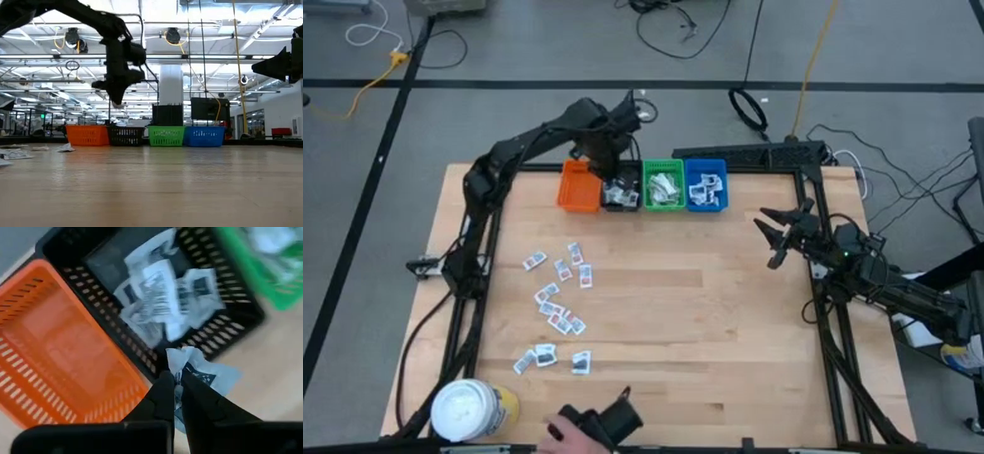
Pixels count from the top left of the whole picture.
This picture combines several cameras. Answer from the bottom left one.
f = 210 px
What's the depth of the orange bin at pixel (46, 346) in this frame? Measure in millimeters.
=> roughly 215 mm
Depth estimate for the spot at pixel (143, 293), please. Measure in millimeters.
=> roughly 171 mm
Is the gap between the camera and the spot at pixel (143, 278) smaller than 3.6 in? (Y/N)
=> N
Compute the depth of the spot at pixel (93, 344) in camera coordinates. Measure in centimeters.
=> roughly 21.7 cm
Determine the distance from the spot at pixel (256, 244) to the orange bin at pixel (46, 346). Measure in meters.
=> roughly 0.222 m
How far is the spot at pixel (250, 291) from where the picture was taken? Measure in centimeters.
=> roughly 15.7 cm
